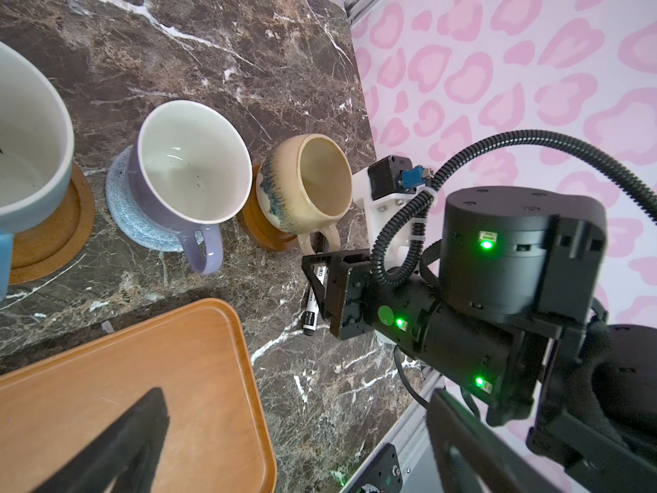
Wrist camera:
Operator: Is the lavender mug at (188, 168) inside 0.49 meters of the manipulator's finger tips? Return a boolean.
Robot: True
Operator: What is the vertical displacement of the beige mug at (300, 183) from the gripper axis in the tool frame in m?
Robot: Up: 0.019 meters
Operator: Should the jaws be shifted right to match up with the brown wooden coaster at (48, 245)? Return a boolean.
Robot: False
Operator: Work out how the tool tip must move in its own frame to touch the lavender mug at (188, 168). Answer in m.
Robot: Left: 0.109 meters, up: 0.027 meters and forward: 0.222 meters
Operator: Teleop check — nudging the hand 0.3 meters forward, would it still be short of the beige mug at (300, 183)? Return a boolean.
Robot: False
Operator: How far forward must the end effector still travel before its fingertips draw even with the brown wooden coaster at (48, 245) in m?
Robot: 0.126 meters
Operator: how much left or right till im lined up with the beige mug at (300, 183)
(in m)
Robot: Right: 0.005 meters
